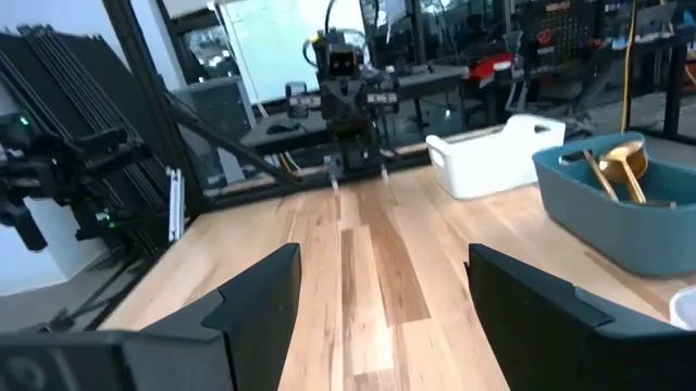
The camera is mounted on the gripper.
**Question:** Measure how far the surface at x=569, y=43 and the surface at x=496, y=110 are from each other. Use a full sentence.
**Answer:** The surface at x=569, y=43 and the surface at x=496, y=110 sit about 63.6 cm from each other.

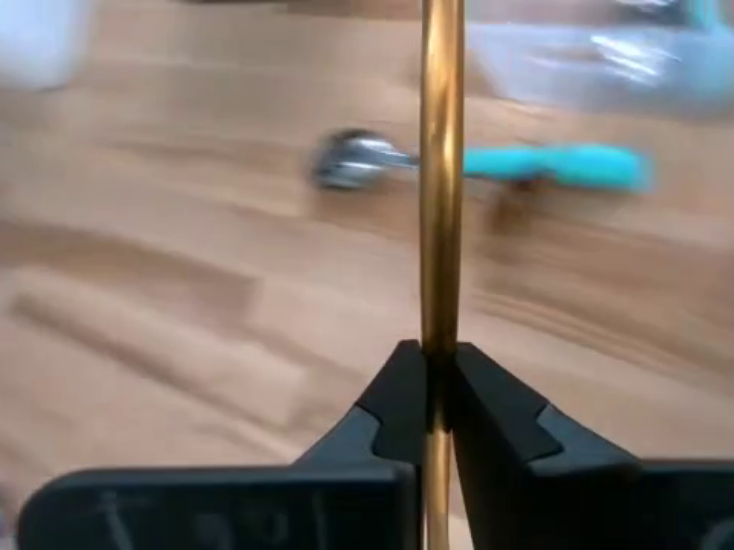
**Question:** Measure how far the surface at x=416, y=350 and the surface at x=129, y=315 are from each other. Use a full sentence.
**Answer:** The surface at x=416, y=350 and the surface at x=129, y=315 sit about 32.3 cm from each other.

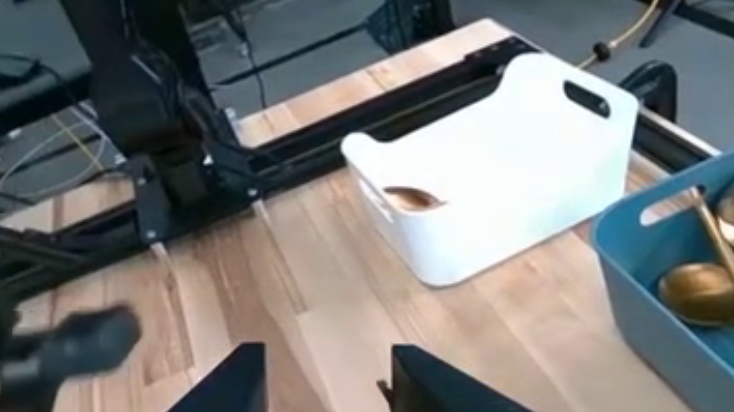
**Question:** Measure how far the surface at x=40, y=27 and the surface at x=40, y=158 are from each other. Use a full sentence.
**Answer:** The surface at x=40, y=27 and the surface at x=40, y=158 sit about 195.8 cm from each other.

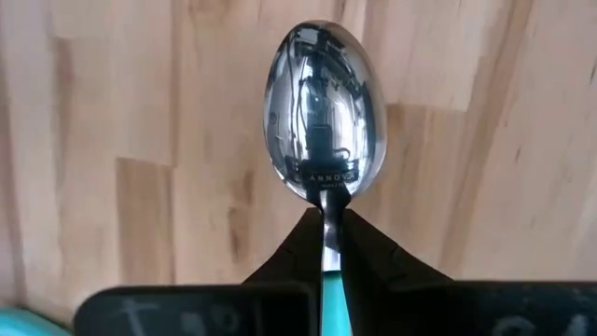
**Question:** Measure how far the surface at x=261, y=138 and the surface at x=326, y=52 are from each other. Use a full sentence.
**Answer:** The surface at x=261, y=138 and the surface at x=326, y=52 sit about 6.4 cm from each other.

